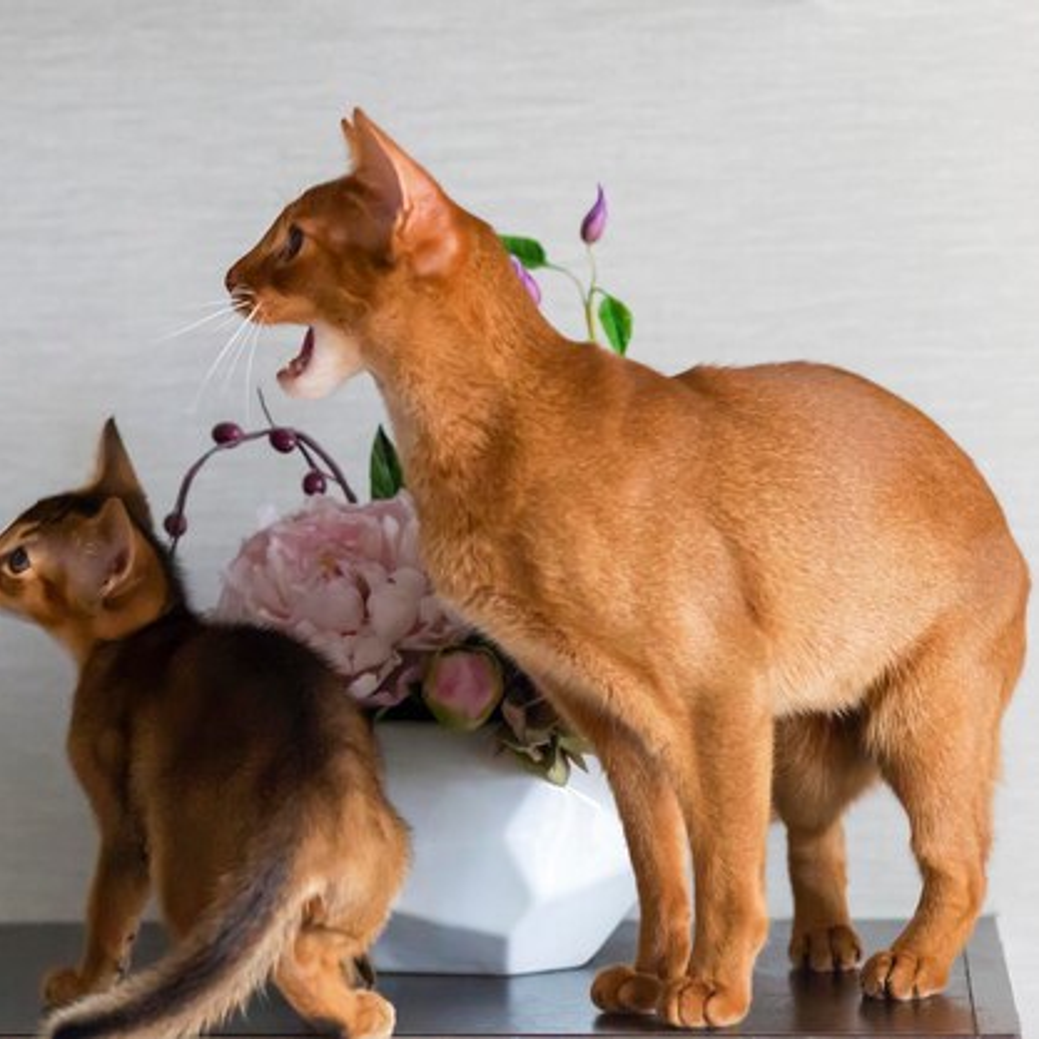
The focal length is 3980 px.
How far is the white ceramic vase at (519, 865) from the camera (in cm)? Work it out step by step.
Edges: (396, 902), (635, 901)
Actual span ≈ 10.7 cm
Span in pixels = √((635 − 396)² + (902 − 901)²) = 239 px
Distance = focal length × actual span ÷ span in pixels = 3980 × 10.7 ÷ 239 = 178.2 cm
